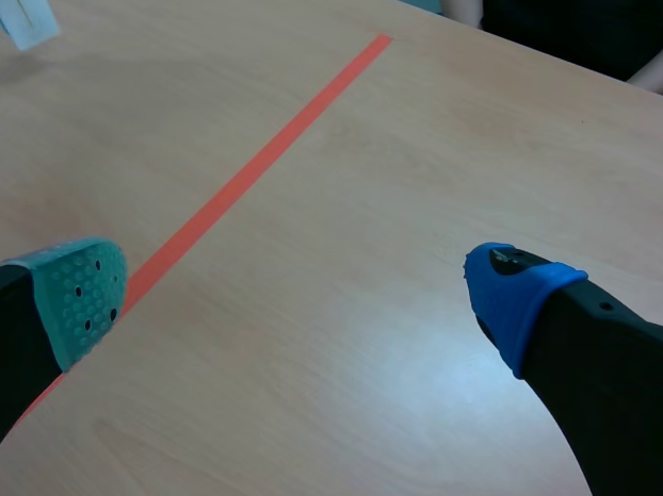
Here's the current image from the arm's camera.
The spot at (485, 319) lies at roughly 4 inches from the camera.
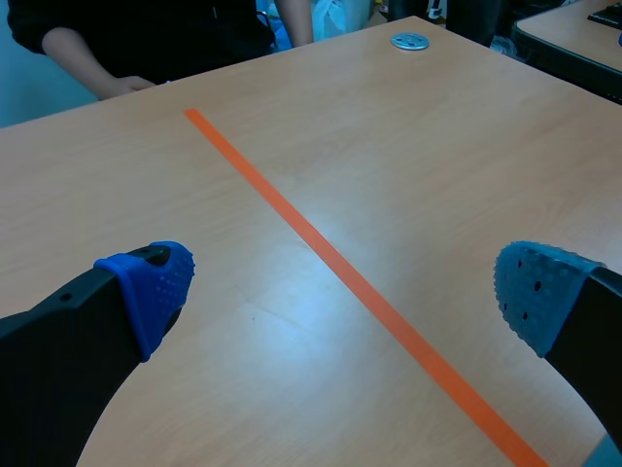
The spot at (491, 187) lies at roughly 18 inches from the camera.
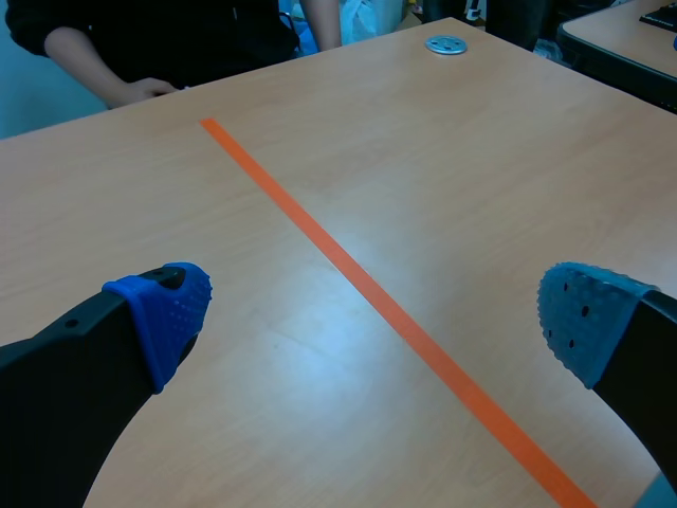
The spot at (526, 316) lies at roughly 14 inches from the camera.
